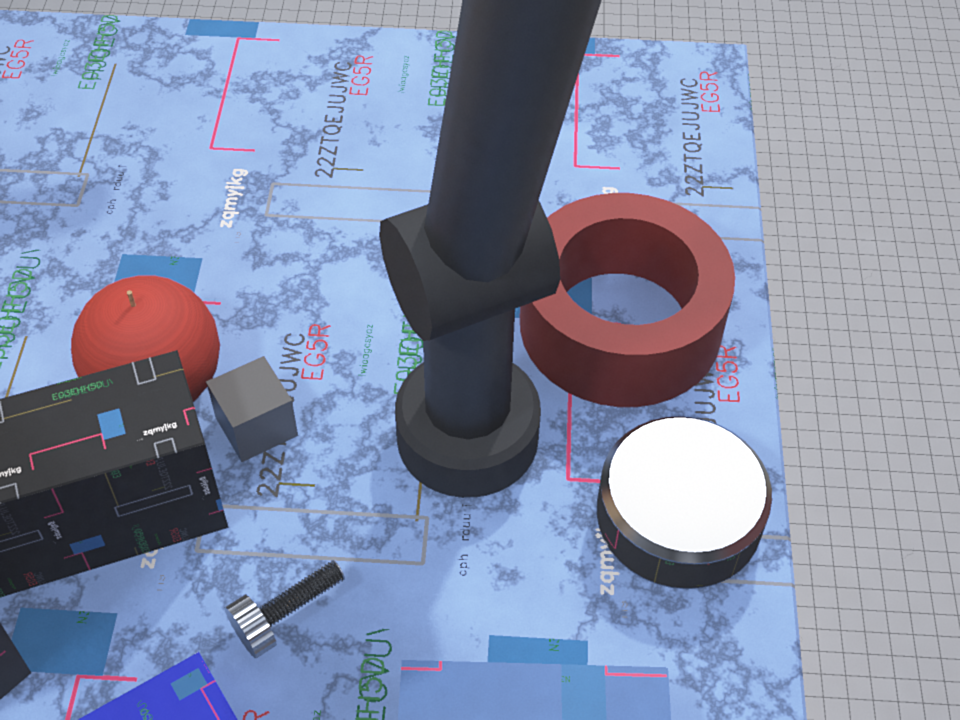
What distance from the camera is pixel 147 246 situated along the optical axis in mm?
803

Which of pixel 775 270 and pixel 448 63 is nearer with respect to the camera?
pixel 448 63

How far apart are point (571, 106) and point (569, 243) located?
16.5cm

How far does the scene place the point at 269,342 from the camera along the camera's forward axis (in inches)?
29.97

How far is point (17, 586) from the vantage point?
2.172 feet

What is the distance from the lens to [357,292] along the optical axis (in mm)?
784

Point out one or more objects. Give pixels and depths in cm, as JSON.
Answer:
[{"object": "can", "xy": [683, 502], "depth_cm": 66.1}]

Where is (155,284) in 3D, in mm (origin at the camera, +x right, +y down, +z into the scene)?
(-168, -39, 699)

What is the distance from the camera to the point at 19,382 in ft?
2.438

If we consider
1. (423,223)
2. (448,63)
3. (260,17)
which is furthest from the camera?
(260,17)

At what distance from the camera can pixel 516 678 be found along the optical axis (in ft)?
2.002

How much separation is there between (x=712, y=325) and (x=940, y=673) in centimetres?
81.2

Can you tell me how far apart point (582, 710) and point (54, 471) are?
0.262 metres

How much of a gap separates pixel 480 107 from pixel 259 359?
0.947ft

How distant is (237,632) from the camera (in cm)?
64.7

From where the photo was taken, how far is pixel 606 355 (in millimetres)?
702

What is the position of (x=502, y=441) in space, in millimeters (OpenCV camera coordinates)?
(11, 41, 681)

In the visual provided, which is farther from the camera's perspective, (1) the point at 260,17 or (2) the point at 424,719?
(1) the point at 260,17
